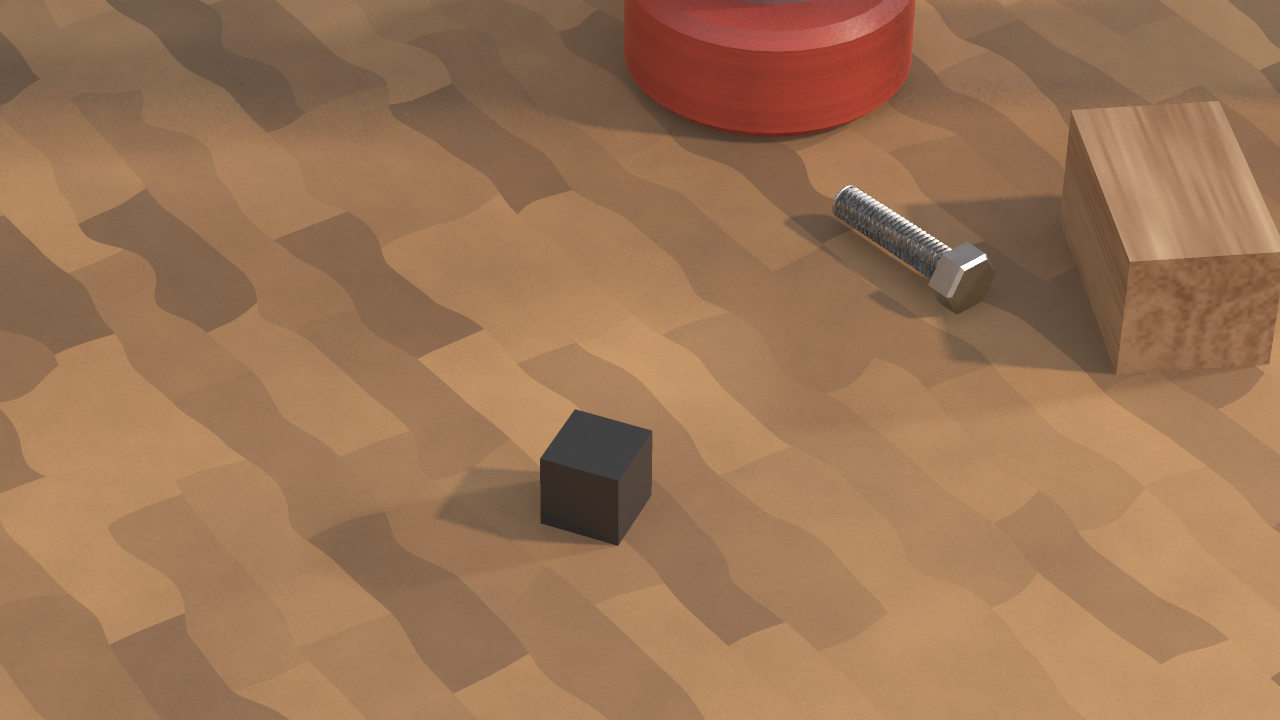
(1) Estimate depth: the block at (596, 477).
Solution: 81.3 cm.
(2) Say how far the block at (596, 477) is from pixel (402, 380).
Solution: Roughly 8.1 cm in a straight line.
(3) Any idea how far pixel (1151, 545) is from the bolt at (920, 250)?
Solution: Just about 11.6 cm.
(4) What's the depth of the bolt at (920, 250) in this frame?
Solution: Around 90.0 cm.
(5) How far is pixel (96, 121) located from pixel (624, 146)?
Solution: Looks like 14.8 cm.
